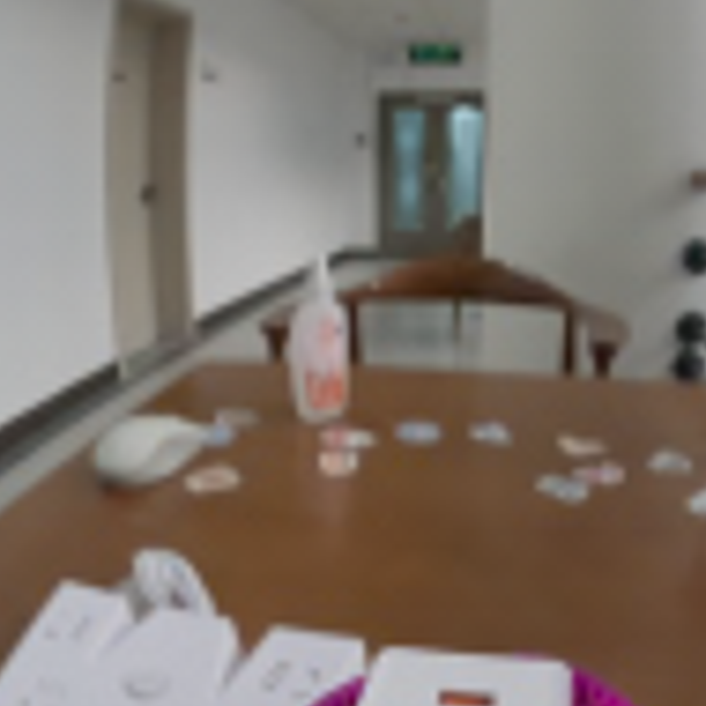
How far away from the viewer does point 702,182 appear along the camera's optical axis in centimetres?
133.0

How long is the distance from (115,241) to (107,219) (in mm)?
262

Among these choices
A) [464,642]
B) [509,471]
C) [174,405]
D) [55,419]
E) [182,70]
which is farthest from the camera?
[182,70]

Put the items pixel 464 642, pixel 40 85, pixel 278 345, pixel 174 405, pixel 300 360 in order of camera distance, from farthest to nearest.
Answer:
pixel 40 85 → pixel 278 345 → pixel 174 405 → pixel 300 360 → pixel 464 642

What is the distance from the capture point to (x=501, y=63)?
166.0cm

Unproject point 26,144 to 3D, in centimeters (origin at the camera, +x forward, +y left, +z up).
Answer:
(237.1, 139.7, 88.2)

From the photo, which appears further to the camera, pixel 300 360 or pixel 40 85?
pixel 40 85

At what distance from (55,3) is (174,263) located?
1785 millimetres

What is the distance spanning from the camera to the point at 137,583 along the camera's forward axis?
1.029 feet

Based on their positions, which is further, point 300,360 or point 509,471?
point 300,360

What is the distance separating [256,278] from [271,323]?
4089 millimetres

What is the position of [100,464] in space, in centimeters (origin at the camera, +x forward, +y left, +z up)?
(47.4, 19.9, -8.2)

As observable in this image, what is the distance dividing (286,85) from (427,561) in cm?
556.1

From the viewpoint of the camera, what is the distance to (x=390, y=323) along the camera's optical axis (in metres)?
4.69

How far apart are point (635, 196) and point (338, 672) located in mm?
1493

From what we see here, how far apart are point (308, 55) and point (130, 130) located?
118.92 inches

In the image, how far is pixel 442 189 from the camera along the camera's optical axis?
715.9 cm

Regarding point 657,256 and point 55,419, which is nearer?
point 657,256

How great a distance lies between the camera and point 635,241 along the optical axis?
147.6 centimetres

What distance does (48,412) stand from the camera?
8.715ft

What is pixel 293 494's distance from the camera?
0.46 meters

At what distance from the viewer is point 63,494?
470mm

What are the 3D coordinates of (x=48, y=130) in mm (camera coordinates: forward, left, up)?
(2503, 1365, 985)
